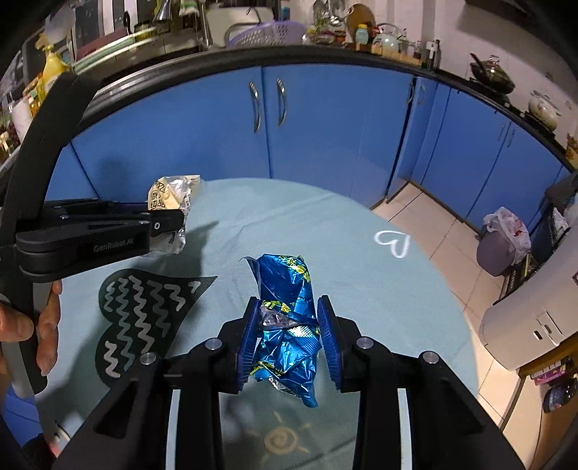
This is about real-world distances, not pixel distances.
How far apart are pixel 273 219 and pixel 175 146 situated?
24.8 centimetres

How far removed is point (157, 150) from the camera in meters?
0.315

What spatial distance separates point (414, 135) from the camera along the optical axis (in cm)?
92.1

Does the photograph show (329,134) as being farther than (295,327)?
Yes

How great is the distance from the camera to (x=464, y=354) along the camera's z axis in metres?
0.143

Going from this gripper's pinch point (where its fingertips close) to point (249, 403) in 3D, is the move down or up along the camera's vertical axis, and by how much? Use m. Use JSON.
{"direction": "down", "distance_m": 0.084}

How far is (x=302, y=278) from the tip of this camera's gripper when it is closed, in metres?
0.019

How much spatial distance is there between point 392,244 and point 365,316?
98mm

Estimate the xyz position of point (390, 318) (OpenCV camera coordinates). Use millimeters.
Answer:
(91, 66, 178)

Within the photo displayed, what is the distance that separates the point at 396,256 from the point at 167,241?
0.747 ft

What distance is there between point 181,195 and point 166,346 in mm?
140

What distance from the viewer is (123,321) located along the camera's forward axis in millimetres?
175

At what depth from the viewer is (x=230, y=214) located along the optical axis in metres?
0.271

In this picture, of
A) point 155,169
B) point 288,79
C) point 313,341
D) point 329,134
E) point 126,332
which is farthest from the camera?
point 329,134

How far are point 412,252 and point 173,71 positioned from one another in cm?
43.8

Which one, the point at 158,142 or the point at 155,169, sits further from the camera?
the point at 155,169

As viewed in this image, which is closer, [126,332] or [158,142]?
[126,332]

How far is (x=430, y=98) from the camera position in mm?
787

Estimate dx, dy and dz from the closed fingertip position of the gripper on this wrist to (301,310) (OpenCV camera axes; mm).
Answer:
(6, -1, -13)

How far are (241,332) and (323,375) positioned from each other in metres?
0.105

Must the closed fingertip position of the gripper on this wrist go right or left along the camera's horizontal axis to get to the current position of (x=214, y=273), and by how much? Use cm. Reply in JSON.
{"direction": "left", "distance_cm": 7.7}

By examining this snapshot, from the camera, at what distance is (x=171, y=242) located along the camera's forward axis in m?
0.171

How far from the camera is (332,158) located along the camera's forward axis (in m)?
0.648

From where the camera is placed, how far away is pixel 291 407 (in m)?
0.135

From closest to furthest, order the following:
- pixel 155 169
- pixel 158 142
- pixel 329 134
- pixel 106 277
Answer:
pixel 106 277 → pixel 158 142 → pixel 155 169 → pixel 329 134

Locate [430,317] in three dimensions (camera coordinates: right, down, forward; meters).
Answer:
(0.135, 0.069, 0.174)

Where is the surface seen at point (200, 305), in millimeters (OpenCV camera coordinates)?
(-83, 56, 192)
